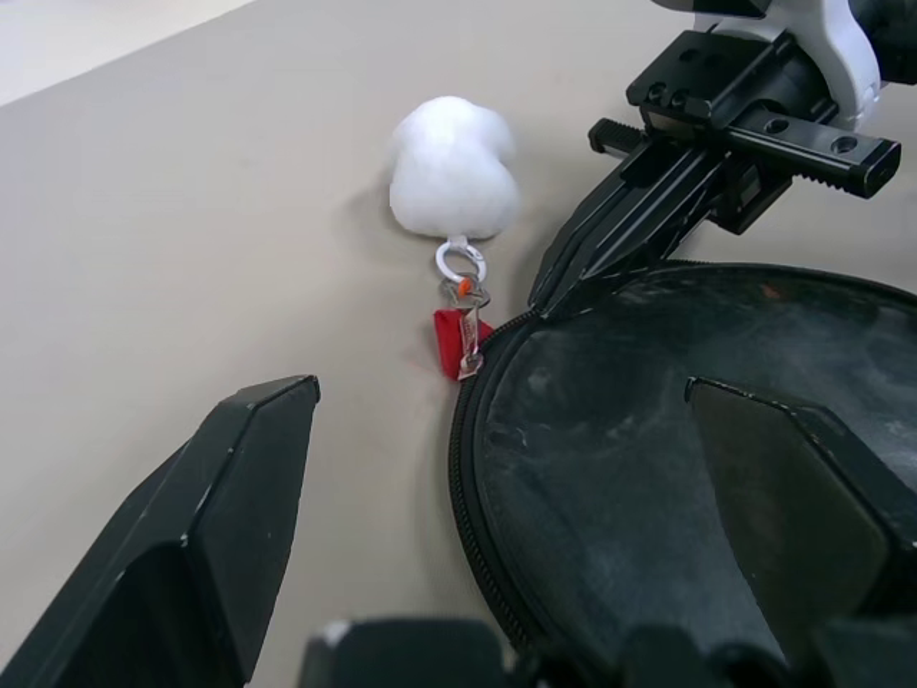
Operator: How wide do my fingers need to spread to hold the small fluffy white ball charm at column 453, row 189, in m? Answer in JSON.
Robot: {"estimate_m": 0.048}
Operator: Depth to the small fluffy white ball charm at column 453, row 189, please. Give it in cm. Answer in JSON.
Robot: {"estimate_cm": 22.7}
